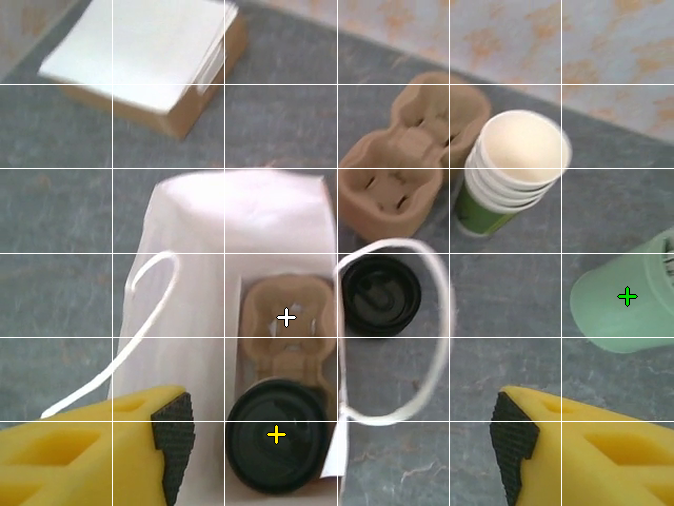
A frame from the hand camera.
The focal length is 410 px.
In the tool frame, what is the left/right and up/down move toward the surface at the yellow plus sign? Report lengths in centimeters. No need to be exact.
5 to the left, then 21 down

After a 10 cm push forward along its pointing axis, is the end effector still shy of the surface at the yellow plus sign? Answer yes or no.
Yes

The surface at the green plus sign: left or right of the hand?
right

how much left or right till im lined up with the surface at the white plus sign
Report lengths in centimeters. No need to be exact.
7 to the left

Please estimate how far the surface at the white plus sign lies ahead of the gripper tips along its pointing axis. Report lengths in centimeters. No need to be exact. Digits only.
34

